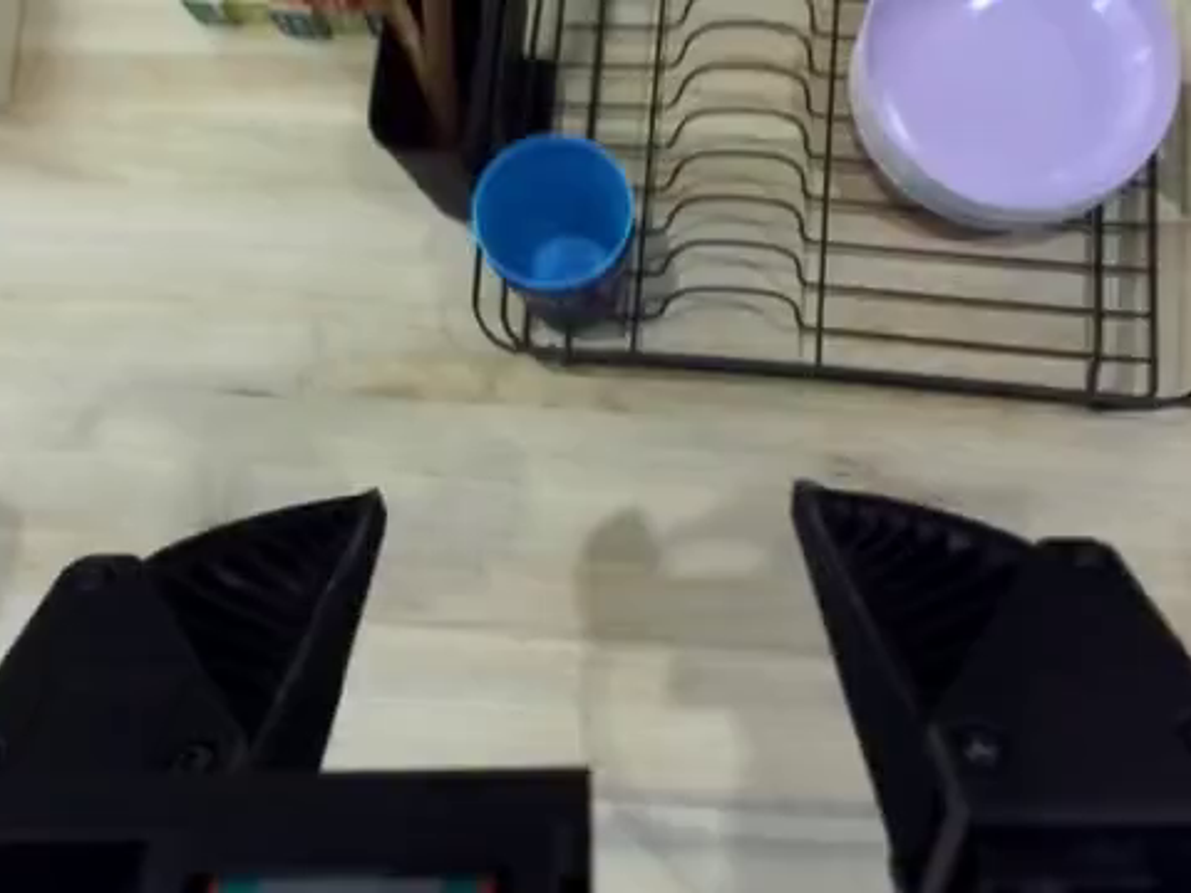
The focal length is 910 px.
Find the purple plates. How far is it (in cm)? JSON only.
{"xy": [1013, 100], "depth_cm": 52.9}
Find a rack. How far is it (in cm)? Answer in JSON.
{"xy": [892, 236], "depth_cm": 56.0}
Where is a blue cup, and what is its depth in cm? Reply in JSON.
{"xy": [557, 224], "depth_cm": 50.9}
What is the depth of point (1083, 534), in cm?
52.9
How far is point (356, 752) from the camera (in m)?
0.528
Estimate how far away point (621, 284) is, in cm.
53.2
